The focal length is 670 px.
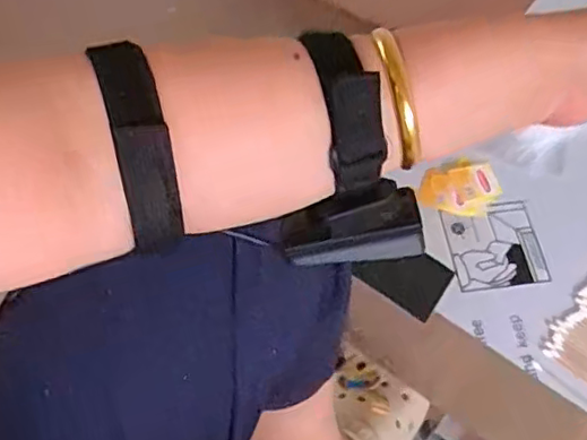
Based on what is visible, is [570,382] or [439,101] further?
[570,382]

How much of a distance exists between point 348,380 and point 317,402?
72 millimetres

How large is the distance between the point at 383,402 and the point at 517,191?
0.855 feet

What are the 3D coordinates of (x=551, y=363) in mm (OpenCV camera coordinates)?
(230, 128, 588)

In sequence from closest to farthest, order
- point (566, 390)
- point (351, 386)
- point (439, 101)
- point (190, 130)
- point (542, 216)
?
point (190, 130) → point (439, 101) → point (566, 390) → point (542, 216) → point (351, 386)

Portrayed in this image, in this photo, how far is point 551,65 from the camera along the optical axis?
1.003ft

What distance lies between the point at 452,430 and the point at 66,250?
0.580m

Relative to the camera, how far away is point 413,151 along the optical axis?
31.1 cm

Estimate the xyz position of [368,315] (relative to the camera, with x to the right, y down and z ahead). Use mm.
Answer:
(102, 129, 913)

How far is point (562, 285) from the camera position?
2.061 feet

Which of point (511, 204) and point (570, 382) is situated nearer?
point (570, 382)

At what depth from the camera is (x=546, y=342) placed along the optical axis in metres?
0.599

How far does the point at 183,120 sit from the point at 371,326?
2.256 feet

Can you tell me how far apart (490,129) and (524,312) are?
34.4cm

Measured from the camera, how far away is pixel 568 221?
0.664 m

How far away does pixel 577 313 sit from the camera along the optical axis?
0.612 meters

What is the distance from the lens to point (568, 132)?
0.717 metres

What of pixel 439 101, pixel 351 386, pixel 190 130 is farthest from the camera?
pixel 351 386

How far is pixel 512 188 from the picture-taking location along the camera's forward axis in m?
0.685

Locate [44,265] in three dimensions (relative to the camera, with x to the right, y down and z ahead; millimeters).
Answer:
(-102, 19, 283)

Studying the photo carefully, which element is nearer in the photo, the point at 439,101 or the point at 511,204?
the point at 439,101

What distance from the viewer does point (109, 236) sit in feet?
0.975

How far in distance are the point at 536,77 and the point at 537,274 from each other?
1.216 feet
